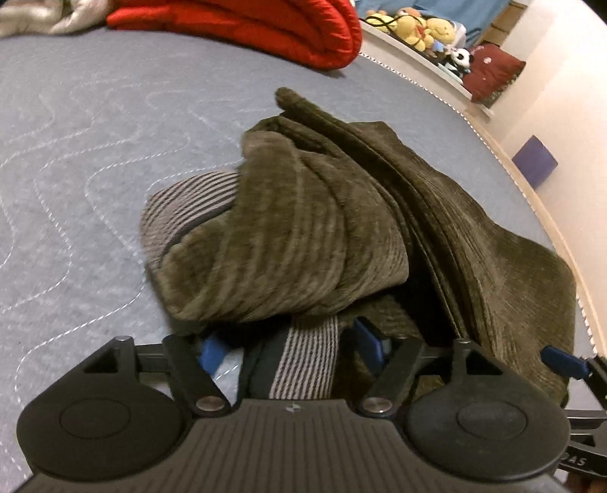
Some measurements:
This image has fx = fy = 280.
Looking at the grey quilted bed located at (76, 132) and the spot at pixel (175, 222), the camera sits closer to the spot at pixel (175, 222).
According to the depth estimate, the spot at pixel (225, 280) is 3.3 in from the camera.
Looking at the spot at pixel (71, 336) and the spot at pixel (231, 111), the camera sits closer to the spot at pixel (71, 336).
